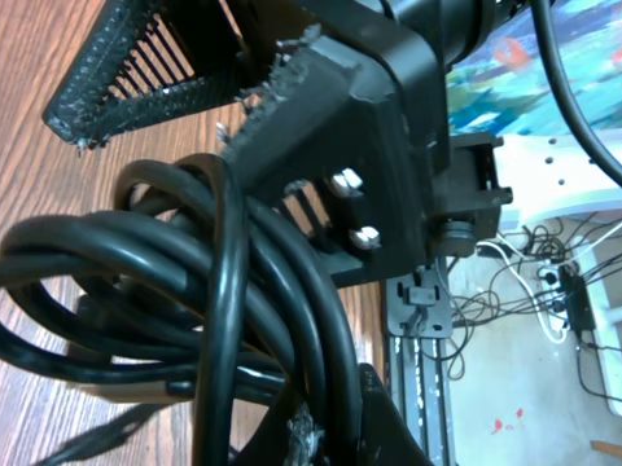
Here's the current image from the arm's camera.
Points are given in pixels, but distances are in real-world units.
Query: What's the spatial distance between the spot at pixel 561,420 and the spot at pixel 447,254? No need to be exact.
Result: ~1336 millimetres
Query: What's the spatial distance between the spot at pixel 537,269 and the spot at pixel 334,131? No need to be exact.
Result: ~1629 millimetres
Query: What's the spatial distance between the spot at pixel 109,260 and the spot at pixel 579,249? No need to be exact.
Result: ~1755 millimetres
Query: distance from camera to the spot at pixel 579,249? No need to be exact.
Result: ~1490 millimetres
